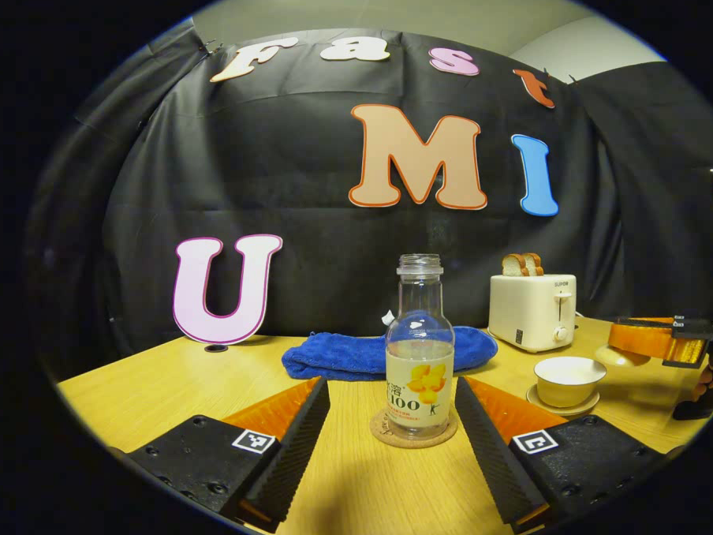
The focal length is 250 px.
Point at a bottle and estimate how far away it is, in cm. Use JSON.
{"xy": [420, 330], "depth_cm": 18.4}
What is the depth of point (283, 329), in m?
0.54
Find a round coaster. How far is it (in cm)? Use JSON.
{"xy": [378, 423], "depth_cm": 21.0}
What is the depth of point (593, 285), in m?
0.61
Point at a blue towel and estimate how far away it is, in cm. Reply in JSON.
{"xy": [343, 357], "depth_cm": 34.9}
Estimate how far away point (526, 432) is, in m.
0.07
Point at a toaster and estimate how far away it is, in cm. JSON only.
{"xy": [532, 301], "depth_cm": 39.7}
